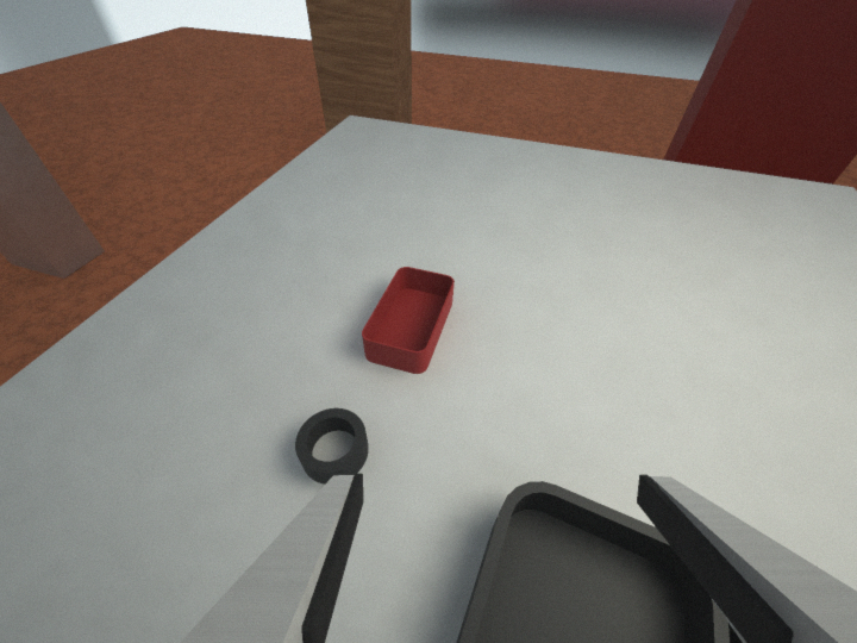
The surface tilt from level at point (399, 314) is 0 deg.
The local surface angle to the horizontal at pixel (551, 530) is 0 deg.
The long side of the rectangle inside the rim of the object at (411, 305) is 96 millimetres.
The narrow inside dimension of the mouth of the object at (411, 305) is 53 millimetres.
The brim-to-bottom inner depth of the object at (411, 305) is 27 millimetres.
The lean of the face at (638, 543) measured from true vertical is 0 deg.
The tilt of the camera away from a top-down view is 44 deg.
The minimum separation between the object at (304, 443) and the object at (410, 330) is 58 millimetres.
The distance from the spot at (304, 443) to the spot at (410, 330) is 138 millimetres.
